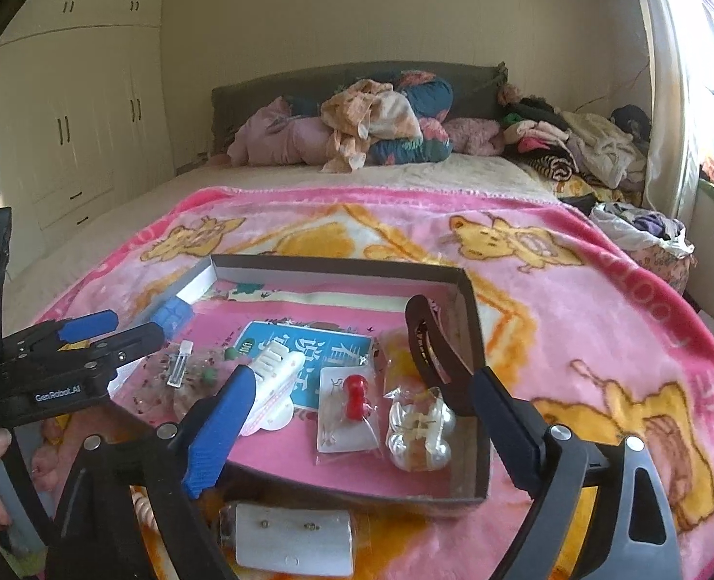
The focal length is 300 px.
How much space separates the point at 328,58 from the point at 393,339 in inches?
90.84

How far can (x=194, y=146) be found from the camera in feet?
7.349

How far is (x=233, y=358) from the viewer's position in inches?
7.69

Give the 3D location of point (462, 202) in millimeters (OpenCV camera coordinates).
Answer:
(218, -181, 574)

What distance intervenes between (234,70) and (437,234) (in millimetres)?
2492

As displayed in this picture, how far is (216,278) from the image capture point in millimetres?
353

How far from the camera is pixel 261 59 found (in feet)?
5.763

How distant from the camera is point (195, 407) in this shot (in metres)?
0.082

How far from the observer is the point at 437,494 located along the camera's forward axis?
13.6 cm

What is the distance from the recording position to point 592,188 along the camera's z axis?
108.2 centimetres

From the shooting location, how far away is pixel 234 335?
263 mm

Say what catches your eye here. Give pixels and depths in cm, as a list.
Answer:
- carded red clip [353,399]: 18.0 cm
- white card [293,539]: 11.1 cm

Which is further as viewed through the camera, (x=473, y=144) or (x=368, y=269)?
(x=473, y=144)

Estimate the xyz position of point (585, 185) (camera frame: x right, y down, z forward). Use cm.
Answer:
(113.4, -52.6, 109.2)

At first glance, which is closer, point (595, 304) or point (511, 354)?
point (511, 354)

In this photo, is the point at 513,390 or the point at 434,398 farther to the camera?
the point at 513,390

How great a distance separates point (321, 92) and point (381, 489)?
2122mm

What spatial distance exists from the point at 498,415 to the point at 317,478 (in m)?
0.120
